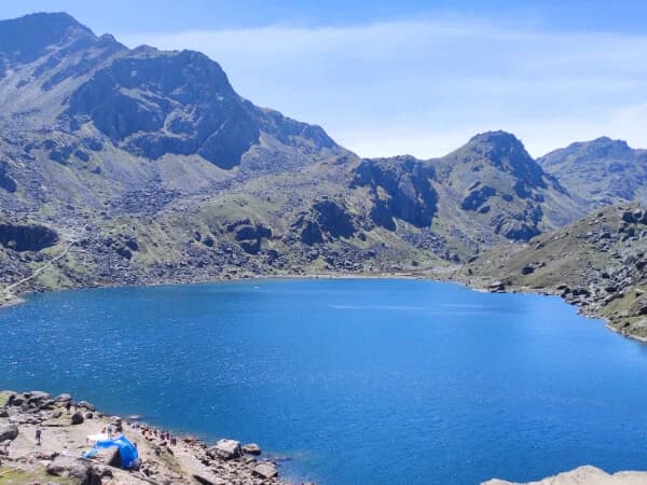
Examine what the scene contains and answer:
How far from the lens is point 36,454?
225 ft

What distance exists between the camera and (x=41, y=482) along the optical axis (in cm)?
5606

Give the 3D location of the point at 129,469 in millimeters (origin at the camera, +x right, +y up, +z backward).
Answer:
(-22824, -26765, -73188)

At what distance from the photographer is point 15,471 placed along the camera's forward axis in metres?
60.0

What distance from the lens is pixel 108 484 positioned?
6069 cm

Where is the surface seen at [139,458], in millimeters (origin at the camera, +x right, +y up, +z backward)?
(-23253, -27344, -78500)

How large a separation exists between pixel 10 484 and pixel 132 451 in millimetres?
19817

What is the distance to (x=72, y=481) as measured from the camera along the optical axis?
57.7 m

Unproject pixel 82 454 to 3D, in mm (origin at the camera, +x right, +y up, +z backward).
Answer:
(-28443, -25007, -73250)

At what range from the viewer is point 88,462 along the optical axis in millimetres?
62844

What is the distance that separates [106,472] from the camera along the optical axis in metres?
62.1

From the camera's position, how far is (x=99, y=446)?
75625mm

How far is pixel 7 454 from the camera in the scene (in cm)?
7025

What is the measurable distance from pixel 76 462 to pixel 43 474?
9.91 ft
